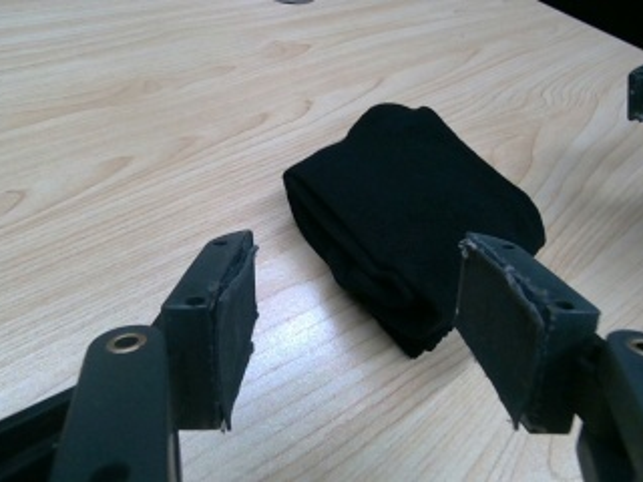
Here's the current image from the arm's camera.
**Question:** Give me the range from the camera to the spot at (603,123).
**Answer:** Around 0.31 metres

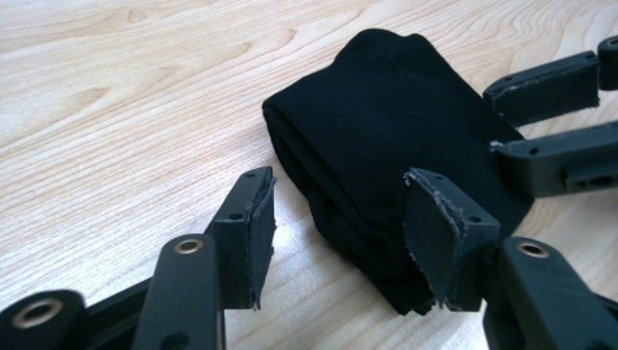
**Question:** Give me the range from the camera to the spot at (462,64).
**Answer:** Around 0.21 metres

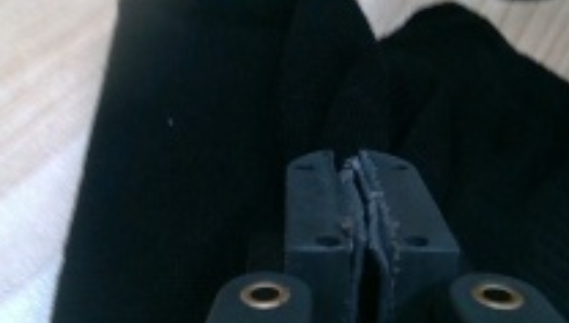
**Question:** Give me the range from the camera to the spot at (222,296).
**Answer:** Around 0.07 metres

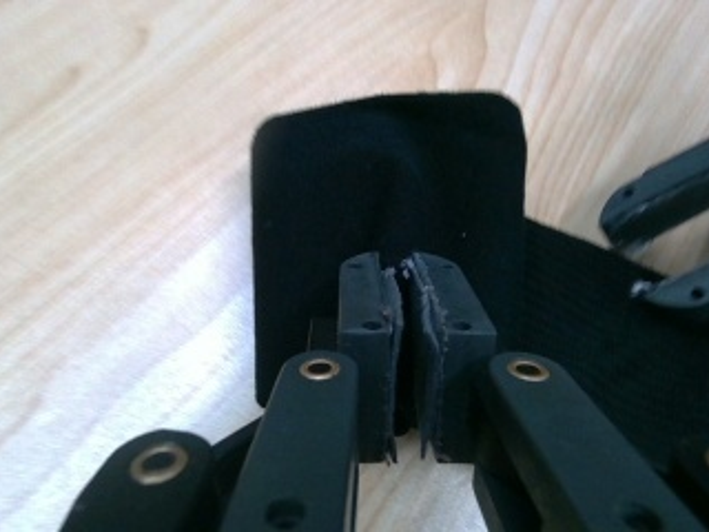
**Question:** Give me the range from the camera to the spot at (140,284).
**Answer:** Around 0.14 metres

